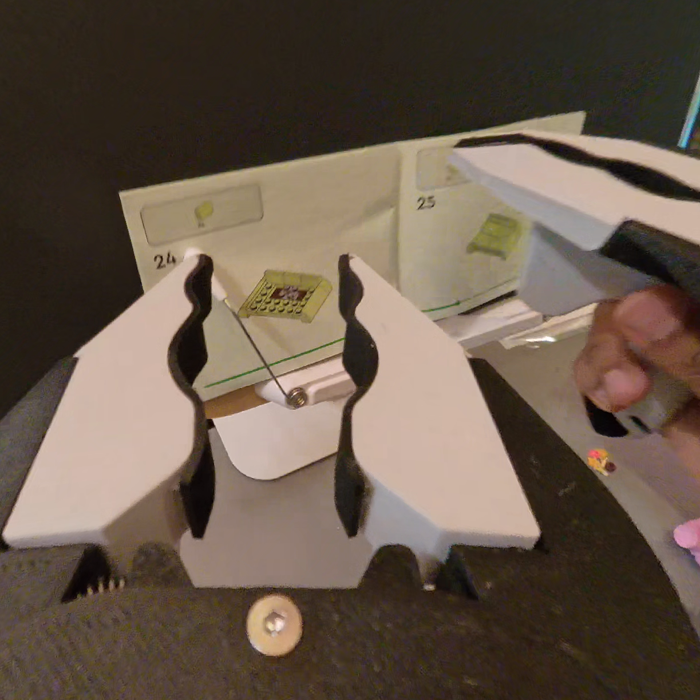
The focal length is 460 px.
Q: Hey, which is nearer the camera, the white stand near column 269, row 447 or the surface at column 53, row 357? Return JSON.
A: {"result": "surface at column 53, row 357"}
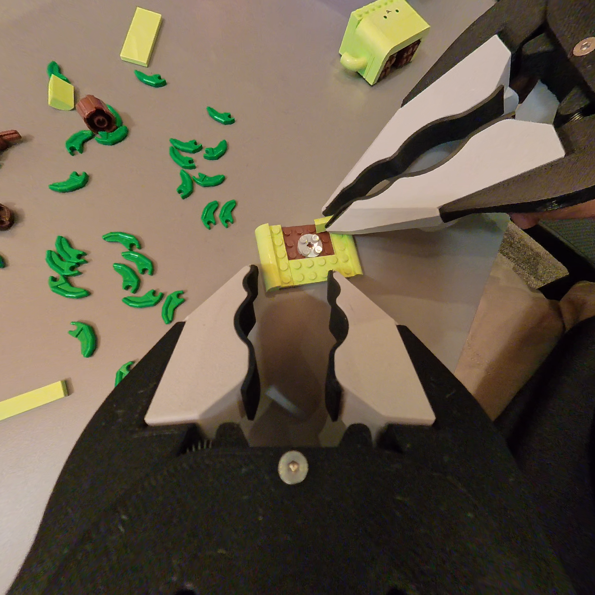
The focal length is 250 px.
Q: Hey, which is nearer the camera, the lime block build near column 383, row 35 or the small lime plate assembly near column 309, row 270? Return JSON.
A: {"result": "small lime plate assembly"}
